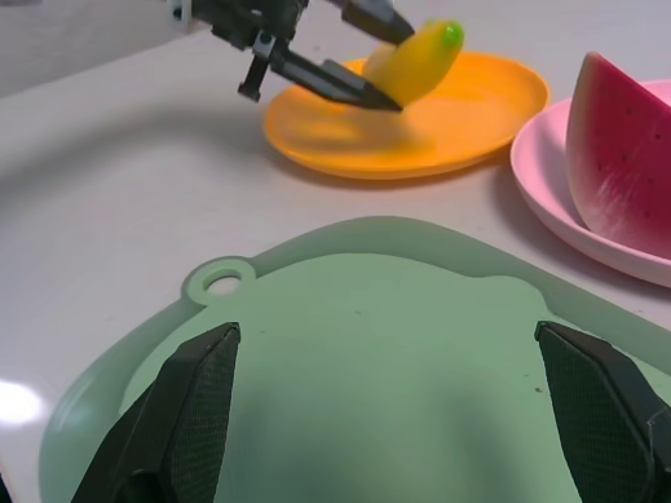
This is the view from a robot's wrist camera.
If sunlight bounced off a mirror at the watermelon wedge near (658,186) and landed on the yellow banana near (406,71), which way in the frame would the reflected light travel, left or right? left
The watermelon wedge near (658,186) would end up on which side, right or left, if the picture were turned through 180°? left
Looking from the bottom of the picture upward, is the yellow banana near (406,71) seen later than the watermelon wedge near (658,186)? yes
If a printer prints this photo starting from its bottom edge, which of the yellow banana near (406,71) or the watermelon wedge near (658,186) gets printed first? the watermelon wedge
